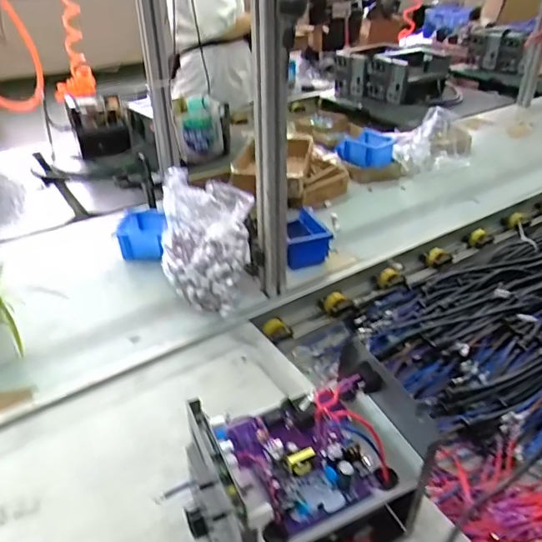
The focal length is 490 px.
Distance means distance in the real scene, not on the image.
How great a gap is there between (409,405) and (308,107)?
1782 millimetres

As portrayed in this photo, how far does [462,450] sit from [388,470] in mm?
326

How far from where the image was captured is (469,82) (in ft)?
8.207

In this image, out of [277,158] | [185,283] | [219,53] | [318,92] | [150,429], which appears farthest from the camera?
[318,92]

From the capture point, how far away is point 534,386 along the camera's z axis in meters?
0.825

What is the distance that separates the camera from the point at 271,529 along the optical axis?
17.49 inches

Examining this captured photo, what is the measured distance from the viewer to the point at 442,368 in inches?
32.24

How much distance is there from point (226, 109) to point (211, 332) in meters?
0.868

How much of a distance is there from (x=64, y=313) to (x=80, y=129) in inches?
32.91

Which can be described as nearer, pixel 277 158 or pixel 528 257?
pixel 277 158

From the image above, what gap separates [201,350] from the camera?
2.725 feet

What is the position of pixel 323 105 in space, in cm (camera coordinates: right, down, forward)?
(21.8, -69.3, 206.0)

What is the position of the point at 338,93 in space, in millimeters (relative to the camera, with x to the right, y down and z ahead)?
(288, -760, 2111)

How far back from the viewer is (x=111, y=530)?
0.577 metres

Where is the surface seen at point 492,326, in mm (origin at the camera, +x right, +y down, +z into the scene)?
(411, 103, 913)

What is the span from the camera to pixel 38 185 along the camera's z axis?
4.478 ft

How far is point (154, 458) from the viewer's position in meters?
0.651

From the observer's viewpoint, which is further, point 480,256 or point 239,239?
point 480,256

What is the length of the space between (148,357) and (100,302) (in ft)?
0.572

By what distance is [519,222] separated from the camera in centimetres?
117.4

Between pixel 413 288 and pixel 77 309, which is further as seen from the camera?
pixel 413 288

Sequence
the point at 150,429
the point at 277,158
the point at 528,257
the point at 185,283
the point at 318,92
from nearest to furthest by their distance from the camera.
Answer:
the point at 150,429 → the point at 277,158 → the point at 185,283 → the point at 528,257 → the point at 318,92

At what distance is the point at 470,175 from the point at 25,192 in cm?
126.2
